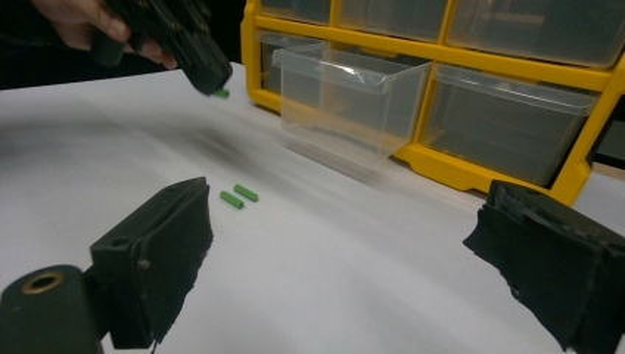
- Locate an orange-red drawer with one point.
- I don't see an orange-red drawer.
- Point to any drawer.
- (x=347, y=103)
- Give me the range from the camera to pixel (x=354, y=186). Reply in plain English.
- The picture puts pixel (x=354, y=186) at a depth of 29.6 cm.
